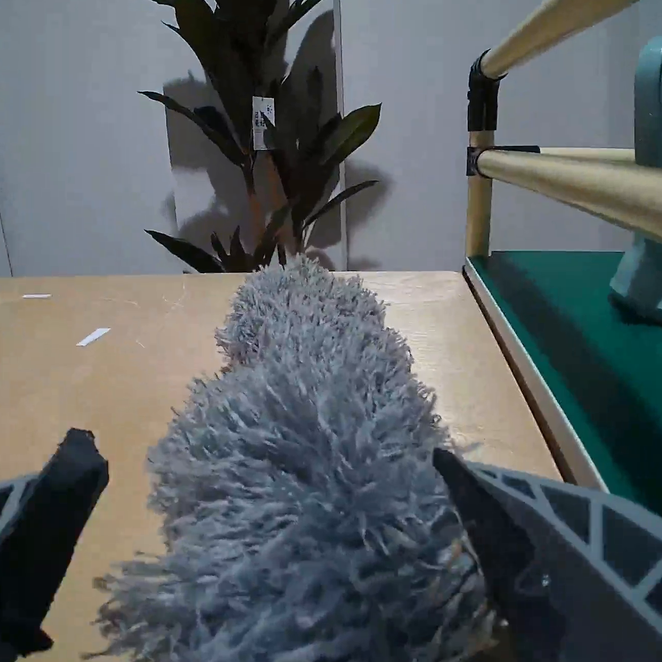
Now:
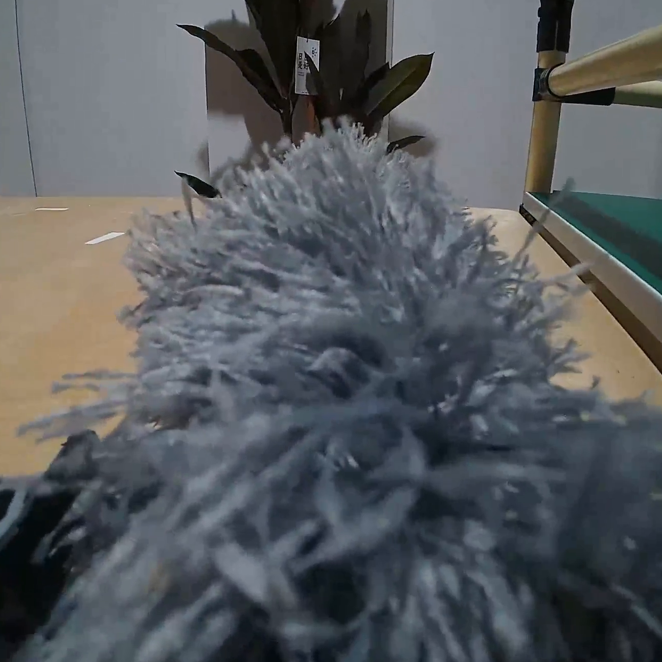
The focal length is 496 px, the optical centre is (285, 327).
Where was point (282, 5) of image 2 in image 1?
[237, 68]
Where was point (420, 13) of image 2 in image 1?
[368, 60]
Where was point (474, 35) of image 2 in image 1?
[420, 79]
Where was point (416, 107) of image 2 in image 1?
[370, 150]
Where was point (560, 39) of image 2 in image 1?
[488, 120]
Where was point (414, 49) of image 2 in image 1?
[363, 99]
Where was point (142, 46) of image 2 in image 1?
[104, 106]
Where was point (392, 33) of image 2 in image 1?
[342, 82]
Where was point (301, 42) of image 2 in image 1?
[256, 101]
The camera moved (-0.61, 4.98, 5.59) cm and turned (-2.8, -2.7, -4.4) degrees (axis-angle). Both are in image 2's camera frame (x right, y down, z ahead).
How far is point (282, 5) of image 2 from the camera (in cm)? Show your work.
In image 1: (237, 68)
Lens distortion: too large to triangulate
Depth by eye ≈ 103.8 cm
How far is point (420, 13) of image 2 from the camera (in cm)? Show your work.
In image 1: (368, 60)
Lens distortion: too large to triangulate
Depth by eye ≈ 131.8 cm
